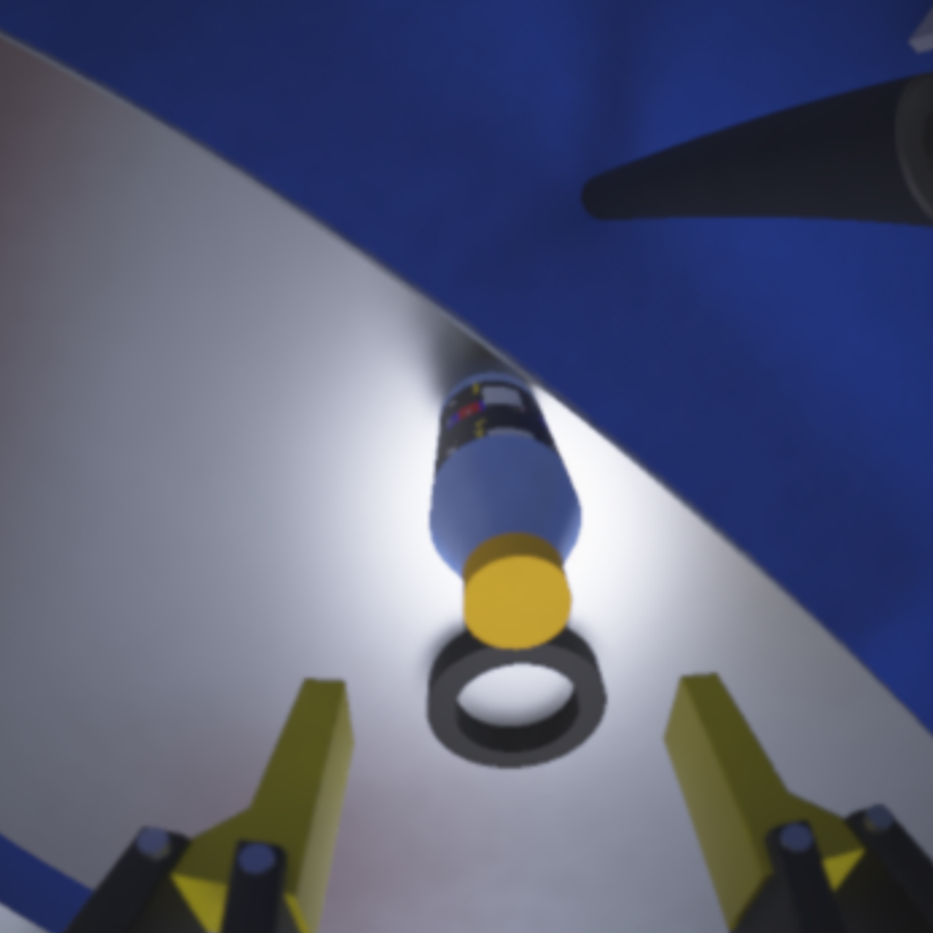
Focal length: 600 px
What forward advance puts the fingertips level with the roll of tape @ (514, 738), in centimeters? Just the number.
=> 20.1
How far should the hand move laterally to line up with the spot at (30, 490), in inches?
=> 11.0 left
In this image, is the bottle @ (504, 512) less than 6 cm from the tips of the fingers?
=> no
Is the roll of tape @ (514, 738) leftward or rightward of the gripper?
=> right
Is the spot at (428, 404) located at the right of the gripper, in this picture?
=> no
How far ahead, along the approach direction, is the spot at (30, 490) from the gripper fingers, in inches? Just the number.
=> 8.1
